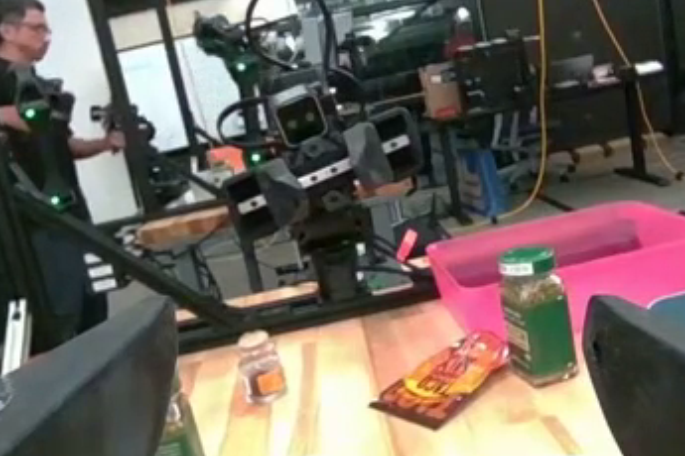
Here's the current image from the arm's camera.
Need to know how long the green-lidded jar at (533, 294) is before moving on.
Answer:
Roughly 11.0 centimeters at its longest.
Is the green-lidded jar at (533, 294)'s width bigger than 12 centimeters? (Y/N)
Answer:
N.
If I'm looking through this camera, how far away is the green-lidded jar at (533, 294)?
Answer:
About 50.5 centimeters from the camera.
